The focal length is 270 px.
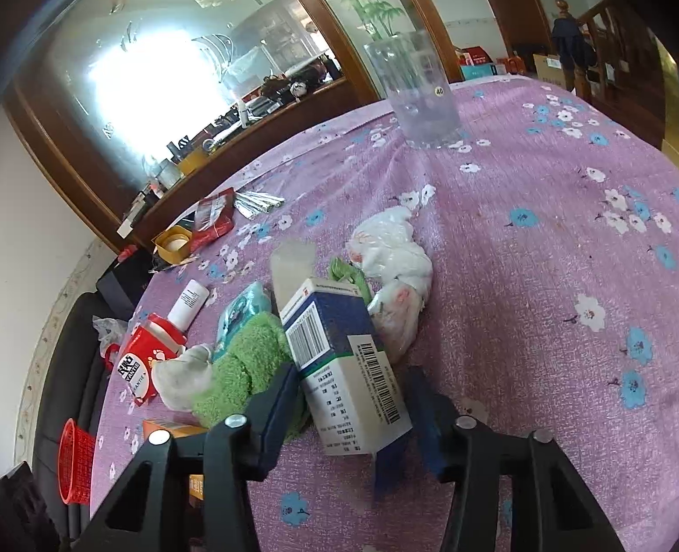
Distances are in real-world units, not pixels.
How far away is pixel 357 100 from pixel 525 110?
0.481m

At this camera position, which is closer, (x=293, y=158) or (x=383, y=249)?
(x=383, y=249)

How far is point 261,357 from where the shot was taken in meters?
0.129

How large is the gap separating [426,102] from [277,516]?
393 millimetres

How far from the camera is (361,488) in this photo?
106 mm

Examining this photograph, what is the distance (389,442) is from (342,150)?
0.418m

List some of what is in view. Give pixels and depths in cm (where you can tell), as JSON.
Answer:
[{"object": "tall clear glass mug", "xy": [415, 93]}, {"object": "fluffy green towel", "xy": [242, 367], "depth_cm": 12.8}, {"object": "small red plastic basket", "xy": [74, 463]}]

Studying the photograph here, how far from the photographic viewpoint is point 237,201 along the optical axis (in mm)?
475

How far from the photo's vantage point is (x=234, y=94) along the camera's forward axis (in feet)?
5.268

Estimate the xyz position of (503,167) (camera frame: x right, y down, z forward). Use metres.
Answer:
(0.157, -0.109, 0.211)

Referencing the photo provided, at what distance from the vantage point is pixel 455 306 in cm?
15.1

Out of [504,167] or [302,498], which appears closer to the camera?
[302,498]

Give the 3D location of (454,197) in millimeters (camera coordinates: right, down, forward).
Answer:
(98, -69, 213)

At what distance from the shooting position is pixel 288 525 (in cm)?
10.2

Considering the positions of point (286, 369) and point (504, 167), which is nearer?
point (286, 369)

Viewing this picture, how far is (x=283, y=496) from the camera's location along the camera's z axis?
117 mm

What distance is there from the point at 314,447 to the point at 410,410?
7.8cm

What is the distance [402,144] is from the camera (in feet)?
1.020
